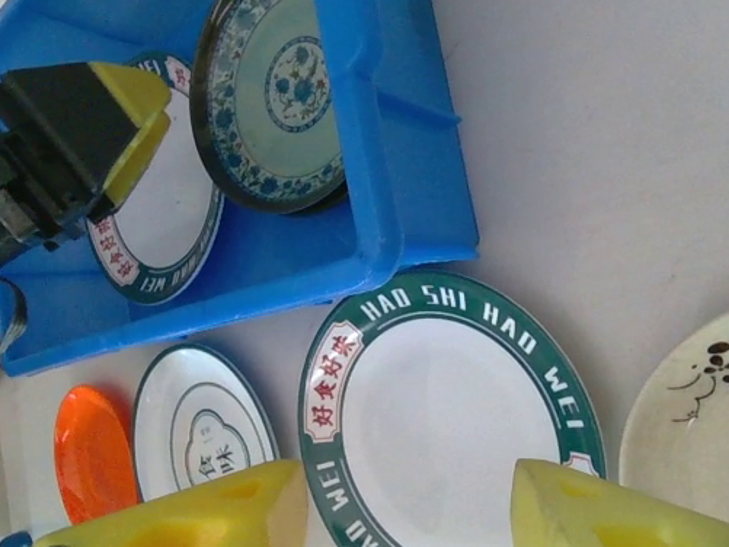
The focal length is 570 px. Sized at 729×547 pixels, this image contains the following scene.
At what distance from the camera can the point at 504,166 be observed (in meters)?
0.269

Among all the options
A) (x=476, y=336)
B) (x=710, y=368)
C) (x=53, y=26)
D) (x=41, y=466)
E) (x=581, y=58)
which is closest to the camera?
(x=710, y=368)

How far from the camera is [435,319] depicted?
0.286m

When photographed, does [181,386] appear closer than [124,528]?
No

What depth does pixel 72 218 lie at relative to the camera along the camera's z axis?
0.906 ft

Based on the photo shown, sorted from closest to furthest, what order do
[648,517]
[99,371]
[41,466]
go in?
[648,517] → [99,371] → [41,466]

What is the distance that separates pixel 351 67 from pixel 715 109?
0.140 meters

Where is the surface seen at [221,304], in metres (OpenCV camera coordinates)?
(-0.061, 0.014, 0.252)

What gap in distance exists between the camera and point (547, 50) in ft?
0.831

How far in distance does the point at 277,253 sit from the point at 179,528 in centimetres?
30.0

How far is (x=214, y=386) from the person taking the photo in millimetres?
414

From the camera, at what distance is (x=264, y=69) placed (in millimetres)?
350

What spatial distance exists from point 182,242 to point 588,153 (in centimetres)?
29.0

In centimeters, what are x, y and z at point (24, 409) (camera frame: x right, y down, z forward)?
(-37.8, 15.2, 65.5)

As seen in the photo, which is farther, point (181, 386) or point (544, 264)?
point (181, 386)

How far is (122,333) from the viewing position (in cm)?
30.8

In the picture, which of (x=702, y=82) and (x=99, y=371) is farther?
(x=99, y=371)

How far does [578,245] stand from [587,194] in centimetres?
2.2

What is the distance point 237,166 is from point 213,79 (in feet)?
0.193

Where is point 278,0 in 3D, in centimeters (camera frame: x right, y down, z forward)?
(-4.9, -15.8, 33.6)

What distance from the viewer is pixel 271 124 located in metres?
0.349

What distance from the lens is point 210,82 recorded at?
0.363 meters

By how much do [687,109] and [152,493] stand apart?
0.450 m
